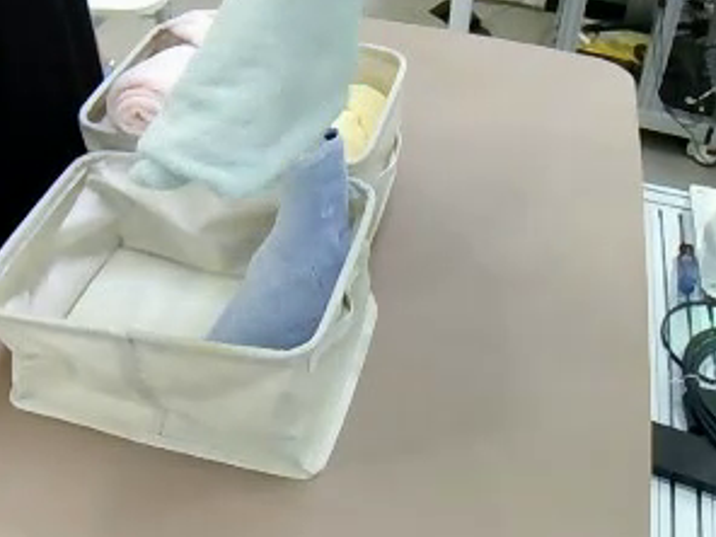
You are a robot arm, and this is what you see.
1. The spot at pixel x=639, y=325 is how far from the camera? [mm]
818 mm from the camera.
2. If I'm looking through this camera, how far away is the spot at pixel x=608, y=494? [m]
The camera is 0.672 m from the spot at pixel x=608, y=494.
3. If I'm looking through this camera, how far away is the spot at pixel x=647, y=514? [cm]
Somewhere near 66.1 cm.
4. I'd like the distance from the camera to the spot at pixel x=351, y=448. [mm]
About 695 mm from the camera.
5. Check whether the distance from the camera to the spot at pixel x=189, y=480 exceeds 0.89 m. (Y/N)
N
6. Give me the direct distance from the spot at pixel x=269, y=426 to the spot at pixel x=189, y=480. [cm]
Just about 8.5 cm.
